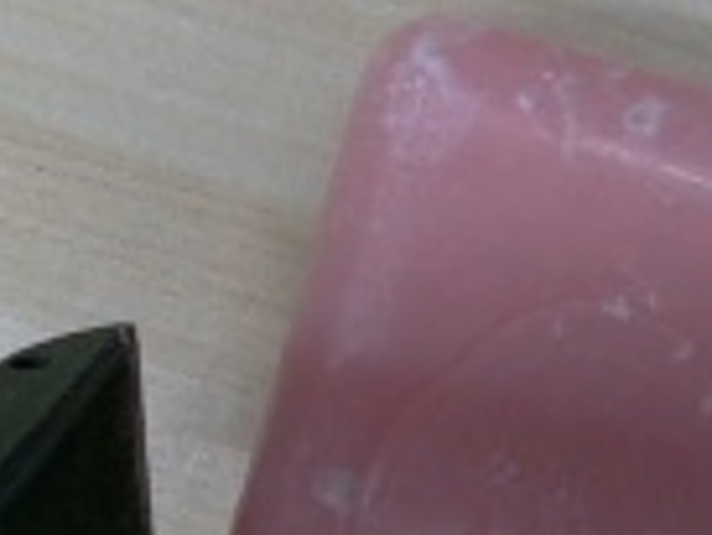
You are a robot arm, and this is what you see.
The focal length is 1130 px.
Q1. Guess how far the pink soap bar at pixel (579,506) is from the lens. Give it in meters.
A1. 0.09 meters

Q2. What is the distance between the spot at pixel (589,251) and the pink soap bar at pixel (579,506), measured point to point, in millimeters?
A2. 20 millimeters

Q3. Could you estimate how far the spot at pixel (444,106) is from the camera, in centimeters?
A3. 9 centimeters

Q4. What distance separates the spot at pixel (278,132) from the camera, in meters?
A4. 0.12 meters

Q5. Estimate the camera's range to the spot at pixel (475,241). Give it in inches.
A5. 4 inches

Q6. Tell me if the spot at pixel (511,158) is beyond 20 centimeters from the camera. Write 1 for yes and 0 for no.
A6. 0

